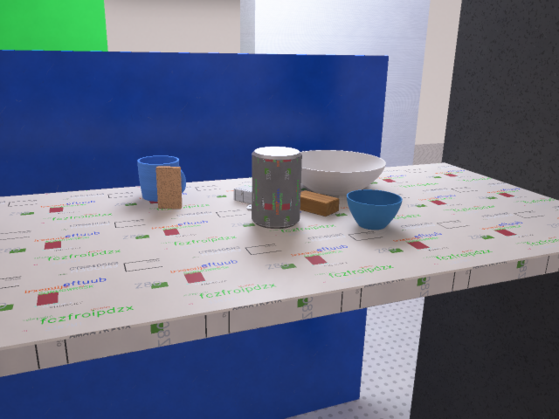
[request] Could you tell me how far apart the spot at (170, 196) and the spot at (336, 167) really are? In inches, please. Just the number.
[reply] 14.4
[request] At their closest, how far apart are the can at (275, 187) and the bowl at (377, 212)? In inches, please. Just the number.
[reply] 2.7
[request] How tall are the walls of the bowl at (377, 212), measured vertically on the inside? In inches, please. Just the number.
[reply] 1.4
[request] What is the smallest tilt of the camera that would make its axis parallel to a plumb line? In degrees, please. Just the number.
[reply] 72
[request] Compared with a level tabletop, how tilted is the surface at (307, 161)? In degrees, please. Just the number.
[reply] 57
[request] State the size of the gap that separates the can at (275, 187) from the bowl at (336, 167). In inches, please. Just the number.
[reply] 3.6
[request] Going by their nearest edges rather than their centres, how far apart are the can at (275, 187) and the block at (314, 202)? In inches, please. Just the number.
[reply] 1.3
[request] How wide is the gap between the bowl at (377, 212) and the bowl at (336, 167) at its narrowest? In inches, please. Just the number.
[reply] 2.8
